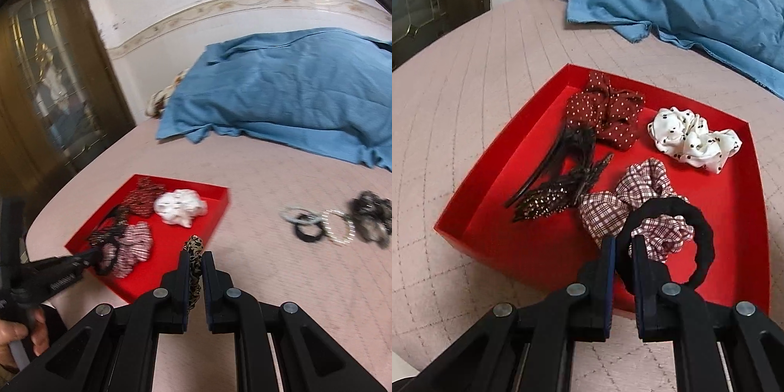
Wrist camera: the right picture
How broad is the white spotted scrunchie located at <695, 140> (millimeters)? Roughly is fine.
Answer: 82 millimeters
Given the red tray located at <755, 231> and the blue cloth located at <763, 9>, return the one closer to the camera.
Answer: The red tray
